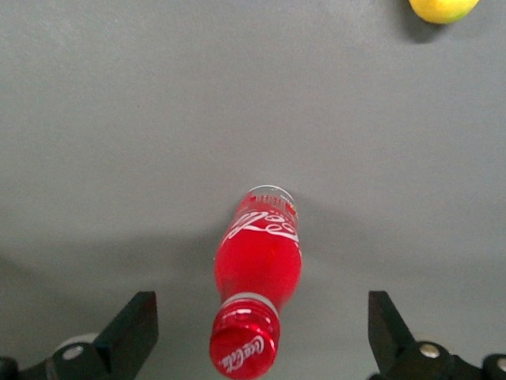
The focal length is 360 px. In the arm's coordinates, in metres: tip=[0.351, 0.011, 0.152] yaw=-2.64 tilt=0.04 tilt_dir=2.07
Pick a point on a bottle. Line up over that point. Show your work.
Bottle: at (259, 256)
Spot straight below the gripper: (258, 298)
Offset right in the image: about -0.001 m
Offset up in the image: about 0.006 m
Image right, in the arm's axes = (cos(yaw), sin(yaw)) = (cos(-2.64), sin(-2.64)) = (-0.877, -0.481)
Image up, in the arm's axes = (-sin(yaw), cos(yaw)) = (0.481, -0.877)
Move = offset right * image right + offset up * image up = -0.001 * (-0.877, -0.481) + 0.006 * (0.481, -0.877) = (0.004, -0.005) m
Target = tip + move = (0.351, 0.011) + (0.004, -0.005) = (0.355, 0.006) m
Distance to move = sqrt(0.004^2 + (-0.005)^2) = 0.006 m
Lined up to begin with (within 0.02 m)? 0.006 < 0.02, so yes
